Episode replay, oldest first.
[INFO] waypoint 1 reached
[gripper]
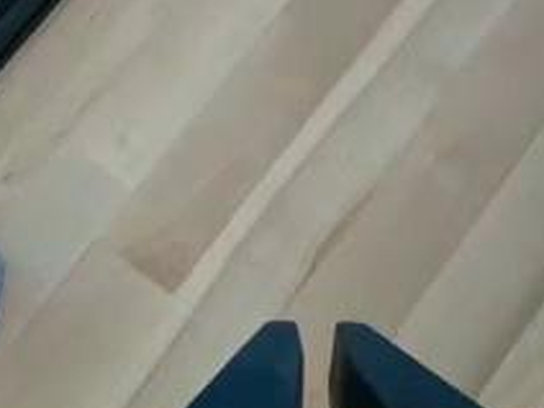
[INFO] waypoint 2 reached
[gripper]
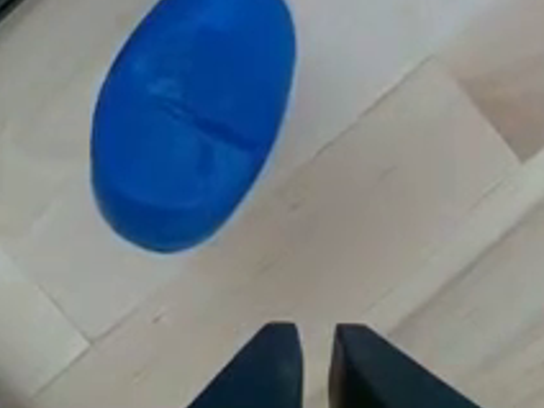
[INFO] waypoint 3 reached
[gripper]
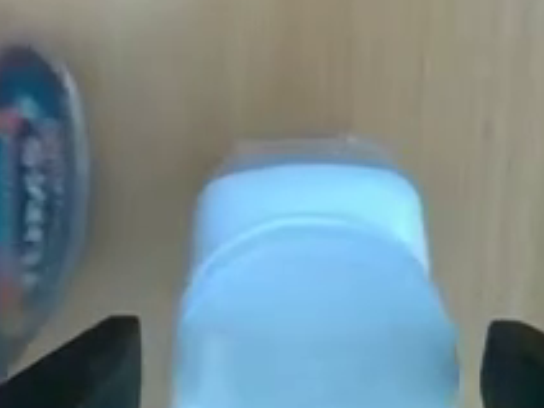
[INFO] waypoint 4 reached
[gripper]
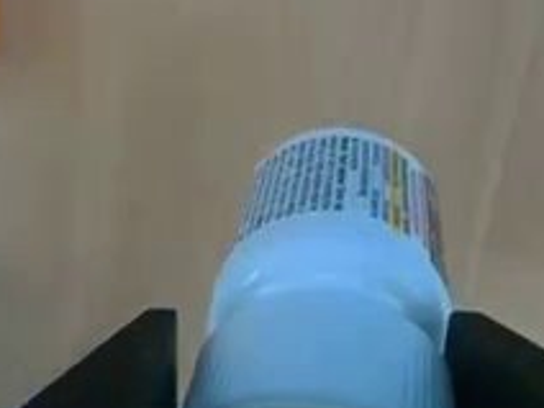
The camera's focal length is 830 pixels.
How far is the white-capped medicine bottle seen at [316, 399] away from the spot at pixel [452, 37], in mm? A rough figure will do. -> 118 mm.
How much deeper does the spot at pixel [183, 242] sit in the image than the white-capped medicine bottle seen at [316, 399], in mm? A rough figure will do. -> 102 mm.
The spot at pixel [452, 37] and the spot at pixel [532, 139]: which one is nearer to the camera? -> The spot at pixel [452, 37].
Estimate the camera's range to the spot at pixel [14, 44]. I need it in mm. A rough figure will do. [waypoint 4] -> 178 mm.
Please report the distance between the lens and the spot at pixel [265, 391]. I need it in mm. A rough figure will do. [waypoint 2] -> 82 mm.
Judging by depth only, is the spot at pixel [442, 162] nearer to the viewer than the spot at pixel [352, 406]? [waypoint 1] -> No.
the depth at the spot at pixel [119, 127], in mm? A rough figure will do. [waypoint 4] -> 181 mm.
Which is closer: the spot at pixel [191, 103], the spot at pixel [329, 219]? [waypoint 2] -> The spot at pixel [191, 103].
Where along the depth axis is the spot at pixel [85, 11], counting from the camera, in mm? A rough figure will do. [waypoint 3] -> 187 mm.
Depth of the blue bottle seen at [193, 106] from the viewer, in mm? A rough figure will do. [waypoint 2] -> 180 mm.
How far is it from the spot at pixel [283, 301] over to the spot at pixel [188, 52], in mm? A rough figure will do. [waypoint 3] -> 93 mm.
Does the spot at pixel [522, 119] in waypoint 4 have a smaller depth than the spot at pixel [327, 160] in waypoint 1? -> Yes.
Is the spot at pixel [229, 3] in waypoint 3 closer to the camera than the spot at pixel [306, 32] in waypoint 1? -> Yes.
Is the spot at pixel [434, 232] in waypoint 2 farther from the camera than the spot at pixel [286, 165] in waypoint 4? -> Yes.
